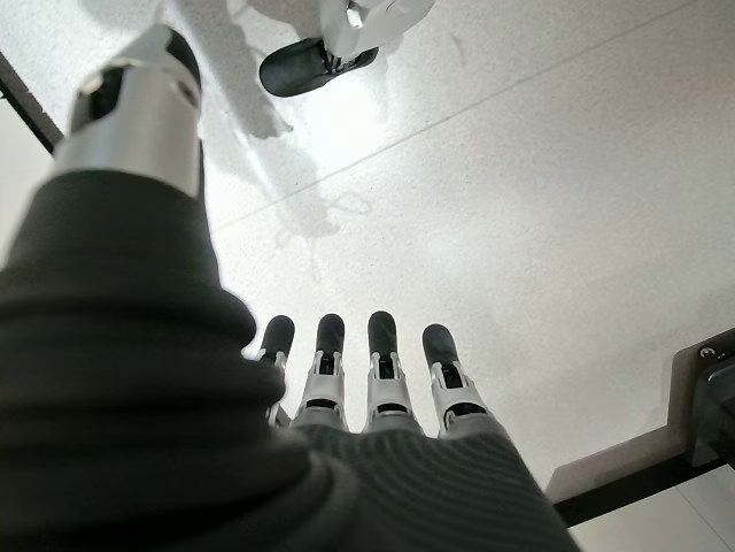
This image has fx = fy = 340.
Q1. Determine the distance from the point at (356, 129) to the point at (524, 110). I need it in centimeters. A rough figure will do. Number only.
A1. 29

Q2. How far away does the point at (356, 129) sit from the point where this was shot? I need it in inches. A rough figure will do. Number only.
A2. 23

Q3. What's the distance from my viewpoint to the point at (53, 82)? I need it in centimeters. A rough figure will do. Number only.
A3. 48

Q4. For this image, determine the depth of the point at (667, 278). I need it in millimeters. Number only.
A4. 781

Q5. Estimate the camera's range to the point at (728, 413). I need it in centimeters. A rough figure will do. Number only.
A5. 84

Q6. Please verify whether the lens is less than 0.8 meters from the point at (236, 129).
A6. Yes.

